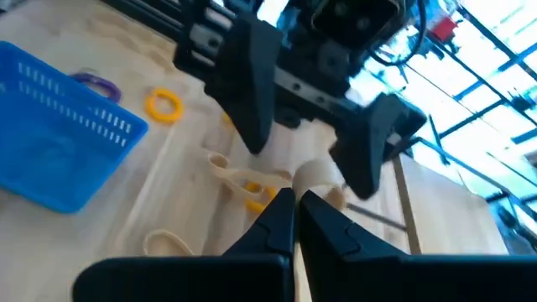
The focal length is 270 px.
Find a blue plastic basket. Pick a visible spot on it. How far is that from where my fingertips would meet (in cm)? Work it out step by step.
Where the fingertips would meet: pixel (301, 196), depth ≈ 10.9 cm
Blue plastic basket: pixel (70, 133), depth ≈ 29.6 cm
Ahead = object depth − fingertip depth = 29.6 − 10.9 = 18.7 cm
Right of the fingertips ≈ -23.6 cm
Down from the fingertips ≈ -3.7 cm
Total distance = √(ahead² + right² + down²) = √(18.7² + (-23.6)² + (-3.7)²) = 30.3 cm
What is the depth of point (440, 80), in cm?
309.2
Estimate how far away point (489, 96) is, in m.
2.817
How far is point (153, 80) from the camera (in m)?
0.393
